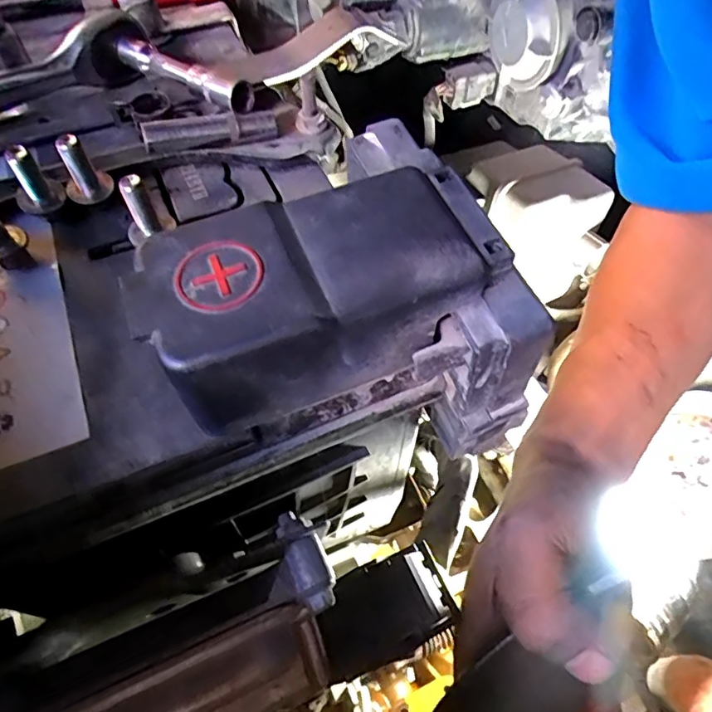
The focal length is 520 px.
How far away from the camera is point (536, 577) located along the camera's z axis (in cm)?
17.9

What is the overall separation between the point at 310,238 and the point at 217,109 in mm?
111

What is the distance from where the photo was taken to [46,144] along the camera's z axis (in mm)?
216

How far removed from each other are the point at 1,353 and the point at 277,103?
0.15 m

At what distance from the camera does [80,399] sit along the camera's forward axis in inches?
6.00

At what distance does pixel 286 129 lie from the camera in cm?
22.0

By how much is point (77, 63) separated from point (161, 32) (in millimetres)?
51

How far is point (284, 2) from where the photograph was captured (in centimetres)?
36.5

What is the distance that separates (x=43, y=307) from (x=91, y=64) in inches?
4.81

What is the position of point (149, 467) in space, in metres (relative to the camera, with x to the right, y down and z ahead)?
(-0.056, 0.031, 0.143)

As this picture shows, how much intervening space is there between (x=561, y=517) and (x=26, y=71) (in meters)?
0.28

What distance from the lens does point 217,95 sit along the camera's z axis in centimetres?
20.8

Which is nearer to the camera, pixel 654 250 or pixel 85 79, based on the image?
pixel 85 79

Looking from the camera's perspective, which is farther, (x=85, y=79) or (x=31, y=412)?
(x=85, y=79)

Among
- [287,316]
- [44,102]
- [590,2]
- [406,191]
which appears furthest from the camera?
[590,2]

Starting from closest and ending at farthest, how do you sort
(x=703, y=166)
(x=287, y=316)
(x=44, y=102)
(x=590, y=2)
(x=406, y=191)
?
(x=287, y=316) < (x=406, y=191) < (x=44, y=102) < (x=703, y=166) < (x=590, y=2)

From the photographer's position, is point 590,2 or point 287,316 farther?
point 590,2

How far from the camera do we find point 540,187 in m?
0.46

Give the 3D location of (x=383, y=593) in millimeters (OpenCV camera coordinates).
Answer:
(10, 89, 194)

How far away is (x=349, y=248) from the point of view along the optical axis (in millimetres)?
136

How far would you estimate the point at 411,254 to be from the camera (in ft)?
0.44

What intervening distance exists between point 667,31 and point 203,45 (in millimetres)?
224

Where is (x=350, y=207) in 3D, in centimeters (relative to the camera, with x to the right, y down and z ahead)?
(-0.1, -4.0, 14.2)
